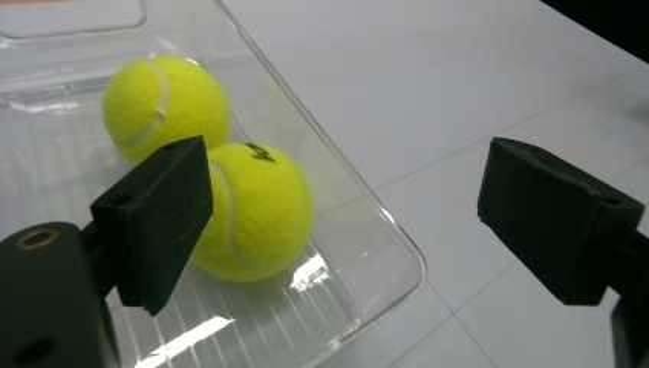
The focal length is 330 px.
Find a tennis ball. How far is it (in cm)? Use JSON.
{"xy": [251, 243], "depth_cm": 14.3}
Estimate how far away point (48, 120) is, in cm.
21.5
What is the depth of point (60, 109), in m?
0.223
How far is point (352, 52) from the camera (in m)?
0.342
